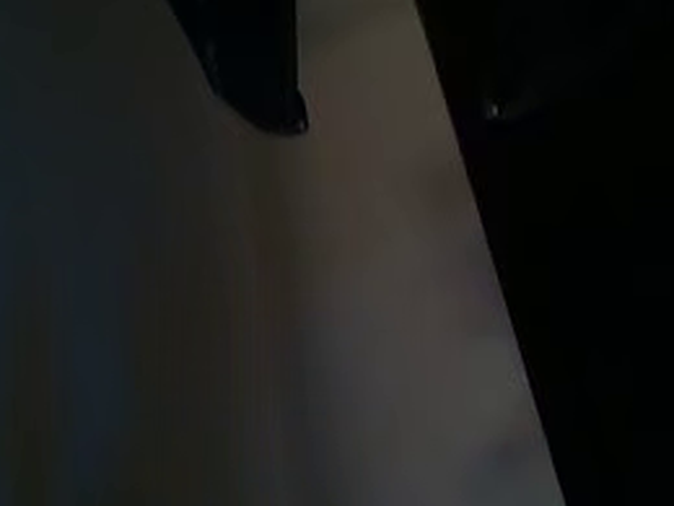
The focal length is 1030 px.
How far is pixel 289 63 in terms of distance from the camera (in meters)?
0.09

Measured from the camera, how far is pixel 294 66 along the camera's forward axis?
93mm

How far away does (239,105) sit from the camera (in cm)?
9.3

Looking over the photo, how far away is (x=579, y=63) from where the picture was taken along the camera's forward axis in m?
0.09
